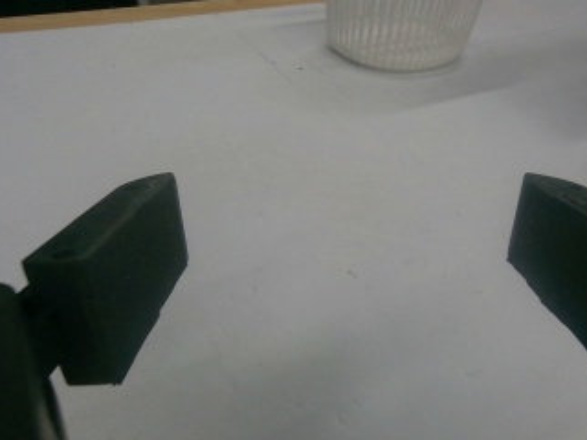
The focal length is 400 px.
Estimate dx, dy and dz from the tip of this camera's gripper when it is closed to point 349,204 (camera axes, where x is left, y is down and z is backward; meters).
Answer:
(-0.015, -0.004, -0.100)

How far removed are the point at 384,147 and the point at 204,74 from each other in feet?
0.485

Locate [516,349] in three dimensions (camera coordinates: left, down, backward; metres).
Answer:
(-0.089, 0.052, -0.151)

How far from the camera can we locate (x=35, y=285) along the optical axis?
0.068 metres

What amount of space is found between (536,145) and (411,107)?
88 mm

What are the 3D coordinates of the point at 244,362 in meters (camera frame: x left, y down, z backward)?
(0.017, 0.052, -0.146)

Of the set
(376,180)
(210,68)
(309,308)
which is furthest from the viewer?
(210,68)

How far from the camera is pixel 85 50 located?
0.317 m

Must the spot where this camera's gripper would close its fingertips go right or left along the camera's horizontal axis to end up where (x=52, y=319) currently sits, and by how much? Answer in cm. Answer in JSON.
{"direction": "left", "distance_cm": 5.3}

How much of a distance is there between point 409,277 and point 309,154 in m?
0.098

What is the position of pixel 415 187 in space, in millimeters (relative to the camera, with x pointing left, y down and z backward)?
(-69, -18, -218)

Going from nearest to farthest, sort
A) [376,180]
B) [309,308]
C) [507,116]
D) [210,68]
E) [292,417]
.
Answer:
[292,417]
[309,308]
[376,180]
[507,116]
[210,68]

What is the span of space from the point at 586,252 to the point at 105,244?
0.086 metres

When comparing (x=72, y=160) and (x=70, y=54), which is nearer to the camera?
(x=72, y=160)

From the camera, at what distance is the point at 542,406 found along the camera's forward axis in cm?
13.5

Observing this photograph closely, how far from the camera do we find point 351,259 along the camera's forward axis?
18.1cm

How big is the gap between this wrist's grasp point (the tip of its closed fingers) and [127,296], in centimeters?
5.7

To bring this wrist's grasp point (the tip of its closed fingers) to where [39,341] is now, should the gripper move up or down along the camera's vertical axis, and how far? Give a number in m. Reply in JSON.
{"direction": "down", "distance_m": 0.023}

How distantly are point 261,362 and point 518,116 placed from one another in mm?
255

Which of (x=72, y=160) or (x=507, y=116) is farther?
(x=507, y=116)

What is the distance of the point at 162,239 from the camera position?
0.294 ft

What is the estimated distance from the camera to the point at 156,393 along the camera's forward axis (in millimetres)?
138

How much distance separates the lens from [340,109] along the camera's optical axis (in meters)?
0.273

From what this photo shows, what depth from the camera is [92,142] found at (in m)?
0.235

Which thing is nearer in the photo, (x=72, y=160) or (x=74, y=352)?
(x=74, y=352)

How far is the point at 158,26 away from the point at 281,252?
280mm

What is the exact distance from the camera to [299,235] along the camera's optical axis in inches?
7.49
